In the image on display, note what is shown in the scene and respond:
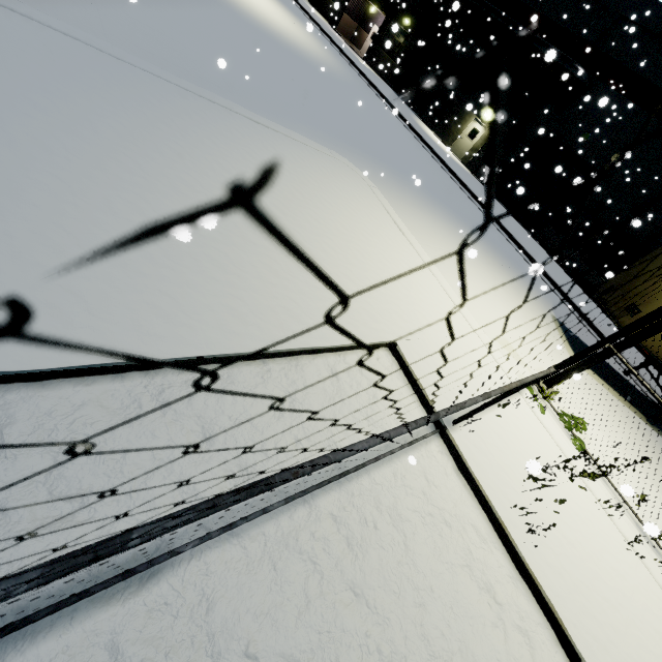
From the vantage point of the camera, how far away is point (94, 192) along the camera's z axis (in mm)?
2988

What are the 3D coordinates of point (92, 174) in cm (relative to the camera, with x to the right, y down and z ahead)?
(-224, -147, 311)

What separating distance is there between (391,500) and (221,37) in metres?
12.3

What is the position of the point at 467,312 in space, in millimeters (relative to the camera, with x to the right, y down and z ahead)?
(2610, -347, 6352)

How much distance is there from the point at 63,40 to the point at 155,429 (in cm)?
525

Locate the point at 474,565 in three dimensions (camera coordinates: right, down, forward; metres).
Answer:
(1.33, 2.17, 3.07)

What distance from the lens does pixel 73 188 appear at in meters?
2.88

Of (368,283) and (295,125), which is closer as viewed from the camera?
(368,283)

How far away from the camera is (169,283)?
2848 mm

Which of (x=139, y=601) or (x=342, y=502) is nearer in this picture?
(x=139, y=601)

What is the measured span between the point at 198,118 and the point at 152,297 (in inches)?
149

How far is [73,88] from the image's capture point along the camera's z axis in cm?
373

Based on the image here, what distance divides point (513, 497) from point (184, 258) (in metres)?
4.35

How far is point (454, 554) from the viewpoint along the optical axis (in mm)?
3014

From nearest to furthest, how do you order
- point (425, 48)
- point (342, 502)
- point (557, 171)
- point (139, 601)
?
point (139, 601) < point (342, 502) < point (557, 171) < point (425, 48)

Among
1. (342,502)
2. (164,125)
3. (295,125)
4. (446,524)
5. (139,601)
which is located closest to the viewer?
(139,601)

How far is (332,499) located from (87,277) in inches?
99.9

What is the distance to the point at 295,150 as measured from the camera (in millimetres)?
6473

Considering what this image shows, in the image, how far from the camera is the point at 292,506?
8.02 feet

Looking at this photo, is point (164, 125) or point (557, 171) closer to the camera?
point (164, 125)

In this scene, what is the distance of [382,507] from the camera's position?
2875mm

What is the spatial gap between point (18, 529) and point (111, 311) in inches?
53.5

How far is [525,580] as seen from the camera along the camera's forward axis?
3281mm
